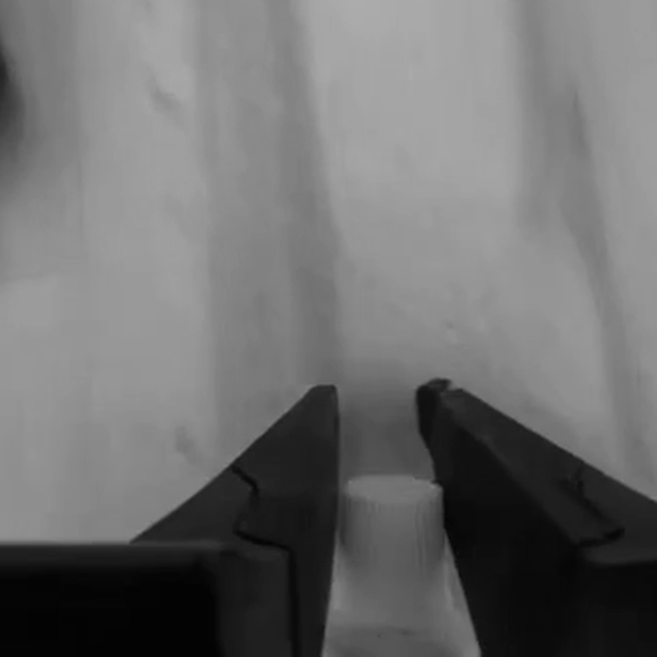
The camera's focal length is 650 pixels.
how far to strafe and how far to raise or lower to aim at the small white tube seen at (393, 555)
0.1 centimetres to the right, 1.4 centimetres down.
